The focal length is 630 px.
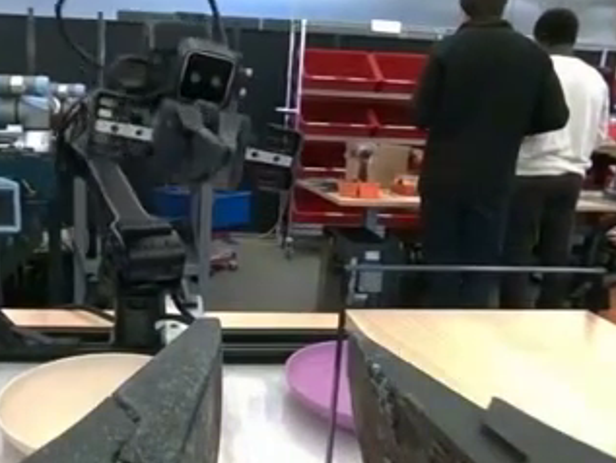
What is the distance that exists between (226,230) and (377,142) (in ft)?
3.621

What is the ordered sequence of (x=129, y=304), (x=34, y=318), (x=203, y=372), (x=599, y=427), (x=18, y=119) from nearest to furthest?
1. (x=203, y=372)
2. (x=599, y=427)
3. (x=129, y=304)
4. (x=34, y=318)
5. (x=18, y=119)

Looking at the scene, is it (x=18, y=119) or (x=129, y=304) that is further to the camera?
(x=18, y=119)

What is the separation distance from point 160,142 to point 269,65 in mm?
3551

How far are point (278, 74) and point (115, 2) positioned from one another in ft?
4.826

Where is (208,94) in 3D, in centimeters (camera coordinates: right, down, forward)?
(-8.7, -11.8, 53.7)

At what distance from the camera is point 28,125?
2.510 m

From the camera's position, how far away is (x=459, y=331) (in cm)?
44.5

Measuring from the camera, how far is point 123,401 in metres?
0.072

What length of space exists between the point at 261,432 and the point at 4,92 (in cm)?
237.5

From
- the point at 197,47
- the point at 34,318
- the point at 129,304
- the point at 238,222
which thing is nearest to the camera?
the point at 197,47

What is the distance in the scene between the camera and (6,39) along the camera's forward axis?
3.623 meters

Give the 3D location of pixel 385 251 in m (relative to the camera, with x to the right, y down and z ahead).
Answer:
(0.338, 0.093, 2.937)

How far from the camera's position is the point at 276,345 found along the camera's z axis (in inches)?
28.62

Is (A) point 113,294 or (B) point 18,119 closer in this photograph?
(A) point 113,294

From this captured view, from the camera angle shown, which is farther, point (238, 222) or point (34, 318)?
point (238, 222)

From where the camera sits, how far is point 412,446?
0.260 feet

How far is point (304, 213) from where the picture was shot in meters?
3.825

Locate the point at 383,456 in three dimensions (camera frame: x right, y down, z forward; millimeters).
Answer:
(10, 31, 89)

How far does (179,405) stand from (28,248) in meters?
2.861

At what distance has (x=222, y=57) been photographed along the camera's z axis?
1.739ft

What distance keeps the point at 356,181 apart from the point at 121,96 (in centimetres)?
280.3

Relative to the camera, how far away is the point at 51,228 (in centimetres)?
267.2
